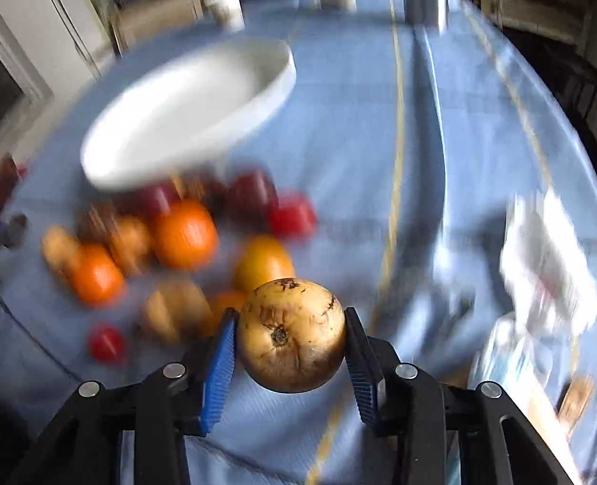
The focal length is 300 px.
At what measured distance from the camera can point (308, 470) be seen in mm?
122

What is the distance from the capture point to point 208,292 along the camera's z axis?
0.630 ft

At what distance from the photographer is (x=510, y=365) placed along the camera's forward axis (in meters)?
0.100

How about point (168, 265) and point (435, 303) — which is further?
point (168, 265)

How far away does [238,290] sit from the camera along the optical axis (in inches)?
6.44

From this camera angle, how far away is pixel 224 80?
0.316 m

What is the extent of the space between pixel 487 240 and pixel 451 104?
0.495 feet

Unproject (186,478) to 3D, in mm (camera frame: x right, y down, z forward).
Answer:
(-23, 49, 43)

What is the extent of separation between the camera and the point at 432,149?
0.675ft

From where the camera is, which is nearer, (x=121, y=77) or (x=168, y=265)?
(x=168, y=265)

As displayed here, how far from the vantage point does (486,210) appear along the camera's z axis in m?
0.178

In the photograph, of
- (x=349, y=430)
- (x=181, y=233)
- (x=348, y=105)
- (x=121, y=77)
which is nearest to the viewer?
(x=349, y=430)

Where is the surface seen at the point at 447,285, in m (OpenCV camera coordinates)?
(0.081, 0.024, 0.145)

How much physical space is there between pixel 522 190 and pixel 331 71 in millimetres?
238

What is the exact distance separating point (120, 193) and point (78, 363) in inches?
7.01

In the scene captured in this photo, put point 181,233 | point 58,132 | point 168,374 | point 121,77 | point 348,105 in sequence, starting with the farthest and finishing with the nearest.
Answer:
1. point 121,77
2. point 58,132
3. point 348,105
4. point 181,233
5. point 168,374

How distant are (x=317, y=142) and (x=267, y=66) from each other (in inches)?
5.31

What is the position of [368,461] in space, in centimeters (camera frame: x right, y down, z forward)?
(3.7, 11.4, 11.9)

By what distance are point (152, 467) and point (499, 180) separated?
0.825 feet

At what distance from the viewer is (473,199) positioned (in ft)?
0.605

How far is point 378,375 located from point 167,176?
0.201 meters

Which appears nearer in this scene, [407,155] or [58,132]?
[407,155]

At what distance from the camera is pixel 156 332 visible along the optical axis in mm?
157
